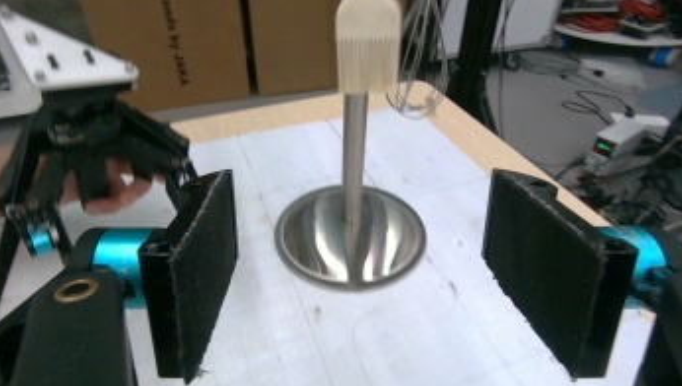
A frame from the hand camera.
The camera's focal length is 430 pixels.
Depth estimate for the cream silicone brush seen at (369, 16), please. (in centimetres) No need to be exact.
29 centimetres.
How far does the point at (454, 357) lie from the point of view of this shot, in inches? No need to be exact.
13 inches.
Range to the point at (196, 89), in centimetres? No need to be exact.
193 centimetres.
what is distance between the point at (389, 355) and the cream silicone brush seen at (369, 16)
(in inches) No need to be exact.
10 inches.
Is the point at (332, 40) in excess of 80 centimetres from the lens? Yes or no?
Yes.
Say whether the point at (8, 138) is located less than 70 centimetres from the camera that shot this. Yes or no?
No.
